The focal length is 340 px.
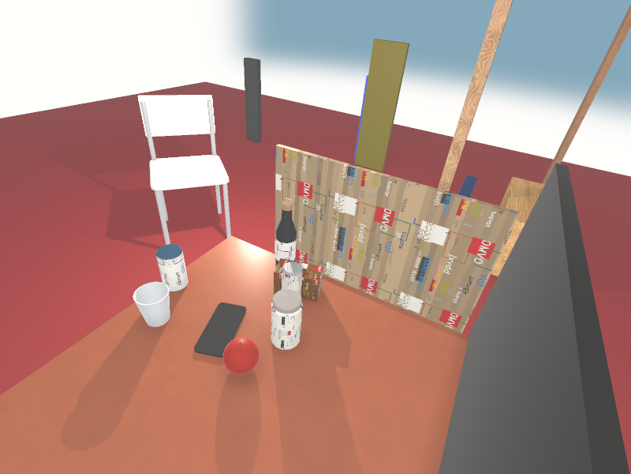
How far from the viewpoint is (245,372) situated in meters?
0.733

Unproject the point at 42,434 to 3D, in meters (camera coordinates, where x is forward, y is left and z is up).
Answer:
(0.630, 0.505, -0.365)

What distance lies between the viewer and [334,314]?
3.044 feet

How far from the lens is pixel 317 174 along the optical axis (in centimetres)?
124.4

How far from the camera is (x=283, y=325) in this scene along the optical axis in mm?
768

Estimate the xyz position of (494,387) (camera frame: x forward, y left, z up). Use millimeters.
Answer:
(475, -249, -210)

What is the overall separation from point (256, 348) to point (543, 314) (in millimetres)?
556

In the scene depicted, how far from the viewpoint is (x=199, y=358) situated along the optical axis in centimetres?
78.6

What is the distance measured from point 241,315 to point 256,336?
0.076m

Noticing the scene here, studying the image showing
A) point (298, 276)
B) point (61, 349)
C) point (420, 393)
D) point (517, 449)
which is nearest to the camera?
point (517, 449)

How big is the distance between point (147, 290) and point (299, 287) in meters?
0.380

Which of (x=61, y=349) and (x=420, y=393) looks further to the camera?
(x=61, y=349)

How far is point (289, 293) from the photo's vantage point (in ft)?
2.570

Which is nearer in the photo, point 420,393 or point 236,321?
point 420,393

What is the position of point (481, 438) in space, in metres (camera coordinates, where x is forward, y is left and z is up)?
(0.444, -0.216, -0.262)

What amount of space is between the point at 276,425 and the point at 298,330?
20.2 centimetres

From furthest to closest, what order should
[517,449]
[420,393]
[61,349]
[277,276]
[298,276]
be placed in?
1. [61,349]
2. [277,276]
3. [298,276]
4. [420,393]
5. [517,449]

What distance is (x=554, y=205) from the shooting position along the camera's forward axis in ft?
1.735

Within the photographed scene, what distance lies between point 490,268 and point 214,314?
85.2 cm

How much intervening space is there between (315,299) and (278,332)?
0.195 metres

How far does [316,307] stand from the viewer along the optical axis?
0.944 meters

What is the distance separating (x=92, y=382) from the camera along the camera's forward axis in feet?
2.357

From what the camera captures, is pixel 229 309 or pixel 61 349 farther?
pixel 61 349
